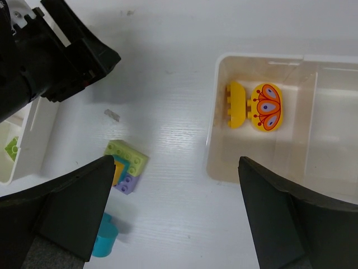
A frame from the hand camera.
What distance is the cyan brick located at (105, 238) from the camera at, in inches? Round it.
12

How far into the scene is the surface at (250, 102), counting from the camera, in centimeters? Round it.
29

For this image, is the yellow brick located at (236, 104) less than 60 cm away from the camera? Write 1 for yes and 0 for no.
1

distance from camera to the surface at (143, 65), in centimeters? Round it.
35

